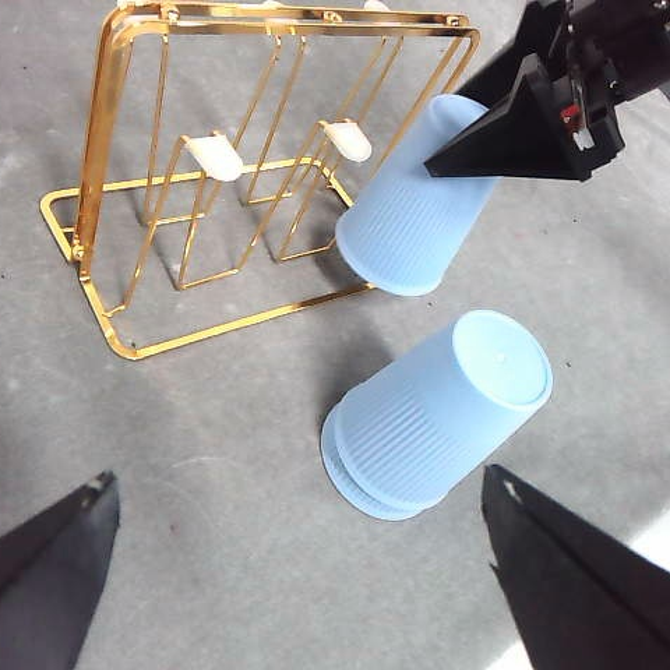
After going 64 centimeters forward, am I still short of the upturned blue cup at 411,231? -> No
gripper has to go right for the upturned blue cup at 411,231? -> Yes
